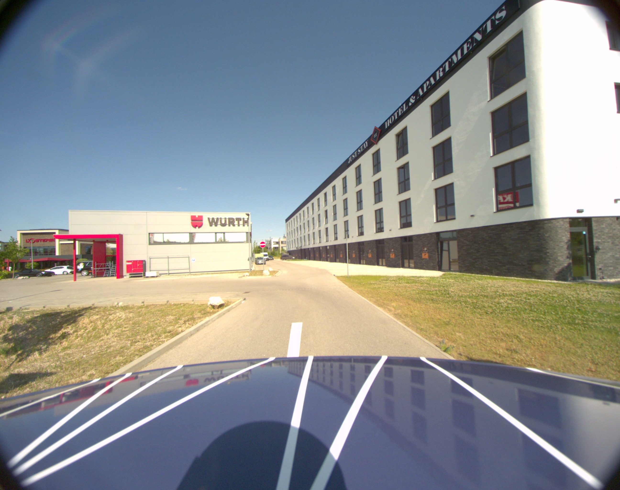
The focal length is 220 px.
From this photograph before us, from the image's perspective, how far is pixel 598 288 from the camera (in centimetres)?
854

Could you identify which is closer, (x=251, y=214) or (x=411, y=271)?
(x=411, y=271)

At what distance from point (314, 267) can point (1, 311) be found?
72.3 ft

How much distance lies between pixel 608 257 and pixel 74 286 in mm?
33180

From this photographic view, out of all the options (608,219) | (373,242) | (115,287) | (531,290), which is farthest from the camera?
(373,242)

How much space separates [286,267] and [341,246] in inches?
372

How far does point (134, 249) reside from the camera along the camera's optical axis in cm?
2184

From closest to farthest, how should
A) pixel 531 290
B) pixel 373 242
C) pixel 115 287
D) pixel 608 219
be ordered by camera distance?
1. pixel 531 290
2. pixel 608 219
3. pixel 115 287
4. pixel 373 242

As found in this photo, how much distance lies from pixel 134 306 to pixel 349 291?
30.6ft

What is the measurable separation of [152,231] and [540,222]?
2963 centimetres

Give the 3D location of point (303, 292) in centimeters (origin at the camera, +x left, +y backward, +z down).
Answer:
(39, -1089, 223)

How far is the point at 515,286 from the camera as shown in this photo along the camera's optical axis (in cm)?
926

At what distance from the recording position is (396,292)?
895 cm

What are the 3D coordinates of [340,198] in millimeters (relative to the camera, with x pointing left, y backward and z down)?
(-4459, -32647, -7369)

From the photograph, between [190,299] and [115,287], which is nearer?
[190,299]

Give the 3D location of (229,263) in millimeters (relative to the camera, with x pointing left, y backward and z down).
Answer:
(9055, -24198, 1819)

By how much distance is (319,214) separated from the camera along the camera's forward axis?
43.2m

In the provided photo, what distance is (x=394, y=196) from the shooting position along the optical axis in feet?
67.6

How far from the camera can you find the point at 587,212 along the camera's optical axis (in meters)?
9.94

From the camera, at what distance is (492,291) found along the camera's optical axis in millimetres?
8372

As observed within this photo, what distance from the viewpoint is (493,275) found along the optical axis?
1234 cm

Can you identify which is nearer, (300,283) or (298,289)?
(298,289)

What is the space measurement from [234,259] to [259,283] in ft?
34.9
